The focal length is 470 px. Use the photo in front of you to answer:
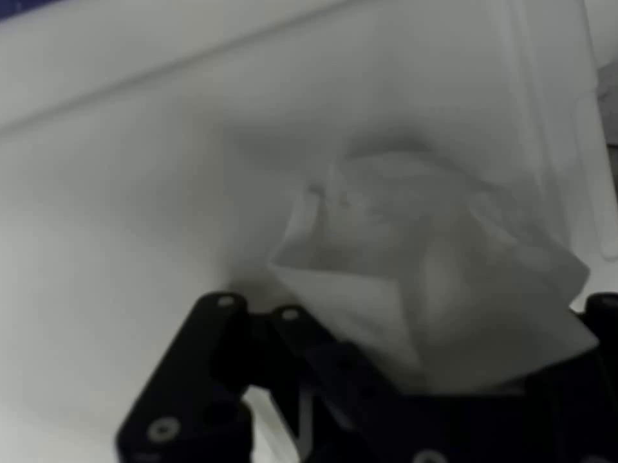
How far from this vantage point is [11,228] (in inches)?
4.84

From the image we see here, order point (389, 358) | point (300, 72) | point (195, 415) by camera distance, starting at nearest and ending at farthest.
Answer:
point (195, 415) → point (389, 358) → point (300, 72)

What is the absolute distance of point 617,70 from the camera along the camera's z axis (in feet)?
0.865

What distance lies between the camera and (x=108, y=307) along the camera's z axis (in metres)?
0.134

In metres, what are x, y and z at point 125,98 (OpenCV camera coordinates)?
(-0.047, -0.034, 0.120)

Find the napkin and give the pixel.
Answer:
(441, 290)

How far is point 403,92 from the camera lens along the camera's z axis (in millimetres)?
137

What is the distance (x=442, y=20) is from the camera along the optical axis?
132 millimetres

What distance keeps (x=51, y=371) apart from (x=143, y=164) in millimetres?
66

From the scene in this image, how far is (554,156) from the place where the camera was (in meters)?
0.146

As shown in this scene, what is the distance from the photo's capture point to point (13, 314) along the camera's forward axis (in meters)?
0.129

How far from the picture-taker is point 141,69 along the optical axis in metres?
0.119

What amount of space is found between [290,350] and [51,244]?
0.071 meters

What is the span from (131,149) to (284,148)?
1.61 inches

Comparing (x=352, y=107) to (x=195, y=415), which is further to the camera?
(x=352, y=107)

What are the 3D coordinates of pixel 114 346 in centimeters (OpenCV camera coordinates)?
(-5.6, 3.3, 13.7)

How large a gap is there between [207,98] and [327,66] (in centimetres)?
3.4

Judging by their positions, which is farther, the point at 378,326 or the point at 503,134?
the point at 503,134
